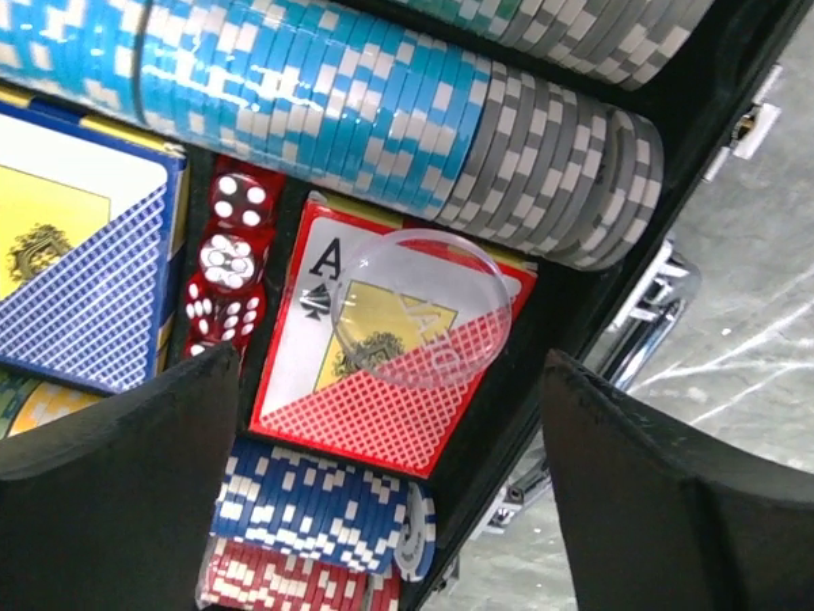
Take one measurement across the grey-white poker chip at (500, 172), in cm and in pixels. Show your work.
Physical span ≈ 3.5 cm
Edges: (477, 233), (536, 83)
Apparent span = √((536 - 477)² + (233 - 83)²) = 161 px
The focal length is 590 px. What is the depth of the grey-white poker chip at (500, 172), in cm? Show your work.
Depth = focal length · physical span / apparent span = 590 · 3.5 / 161 = 12.8 cm
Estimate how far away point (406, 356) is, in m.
0.175
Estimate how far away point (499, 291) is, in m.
0.161
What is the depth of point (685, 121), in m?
0.124
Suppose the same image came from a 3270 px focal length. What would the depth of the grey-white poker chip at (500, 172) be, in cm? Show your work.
Depth = focal length · physical span / apparent span = 3270 · 3.5 / 161 = 71.1 cm
